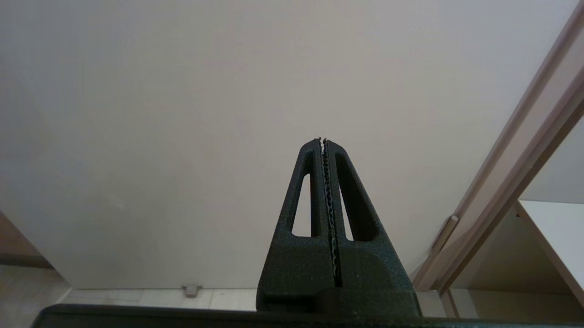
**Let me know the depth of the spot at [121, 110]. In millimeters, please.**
445

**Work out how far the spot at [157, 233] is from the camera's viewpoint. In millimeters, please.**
635

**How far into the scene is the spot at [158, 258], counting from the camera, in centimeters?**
70.0

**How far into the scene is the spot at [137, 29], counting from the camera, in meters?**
0.372

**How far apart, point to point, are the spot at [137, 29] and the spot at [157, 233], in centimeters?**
42.4

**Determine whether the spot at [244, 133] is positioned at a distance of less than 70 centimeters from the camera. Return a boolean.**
True

